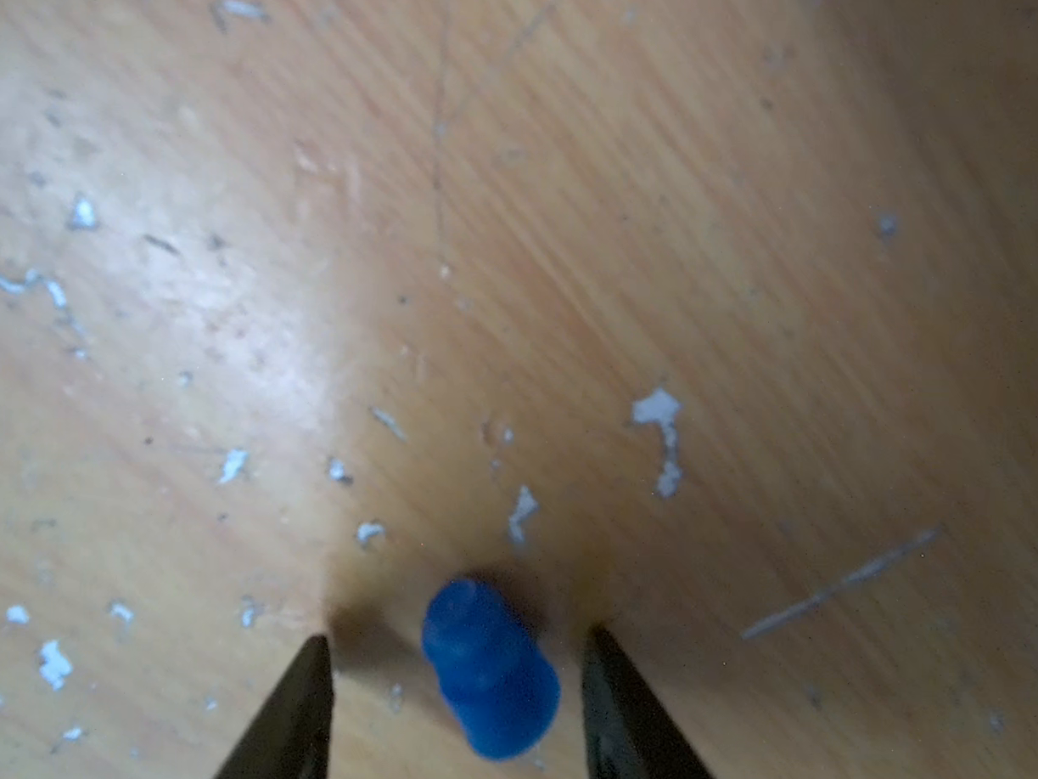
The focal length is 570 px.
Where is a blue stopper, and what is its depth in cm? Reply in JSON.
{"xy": [497, 679], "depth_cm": 8.5}
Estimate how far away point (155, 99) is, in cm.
6.7
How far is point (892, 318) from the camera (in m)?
0.071
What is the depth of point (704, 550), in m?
0.085
